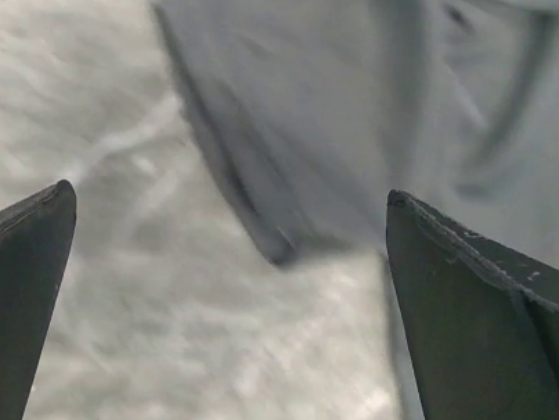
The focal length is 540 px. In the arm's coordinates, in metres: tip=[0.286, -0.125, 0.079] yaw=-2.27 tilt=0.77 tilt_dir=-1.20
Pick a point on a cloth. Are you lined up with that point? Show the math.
Cloth: at (471, 47)
Spot straight below the gripper: (163, 146)
Gap right in the picture ≈ 0.147 m
Gap up in the picture ≈ 0.035 m
Picture right, in the arm's axes = (cos(yaw), sin(yaw)) = (cos(-2.27), sin(-2.27)) = (-0.644, -0.765)
Picture up, in the arm's axes = (-sin(yaw), cos(yaw)) = (0.765, -0.644)
Move = gap right * picture right + gap up * picture up = 0.147 * (-0.644, -0.765) + 0.035 * (0.765, -0.644) = (-0.068, -0.135) m
Goal = tip + move = (0.286, -0.125) + (-0.068, -0.135) = (0.218, -0.260) m
Distance to move = sqrt((-0.068)^2 + (-0.135)^2) = 0.151 m
Lined up (within 0.02 m)? 0.151 >= 0.02, so no
